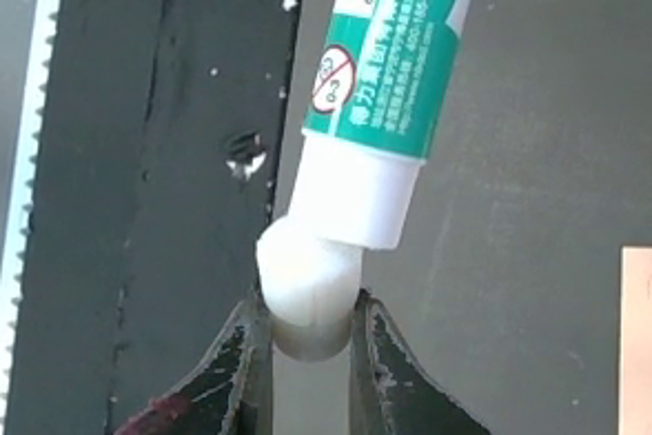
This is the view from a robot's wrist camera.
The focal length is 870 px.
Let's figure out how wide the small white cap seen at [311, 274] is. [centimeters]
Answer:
1.5
